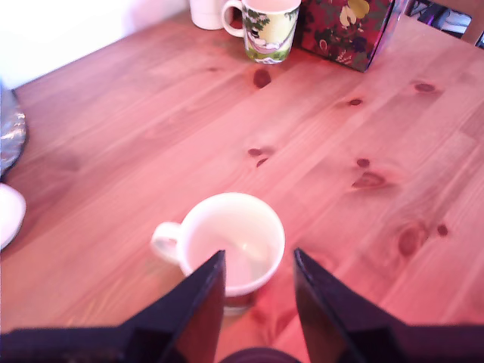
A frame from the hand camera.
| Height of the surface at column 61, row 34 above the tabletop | 42 mm |
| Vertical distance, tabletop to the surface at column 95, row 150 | 0 mm |
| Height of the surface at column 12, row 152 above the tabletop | 17 mm |
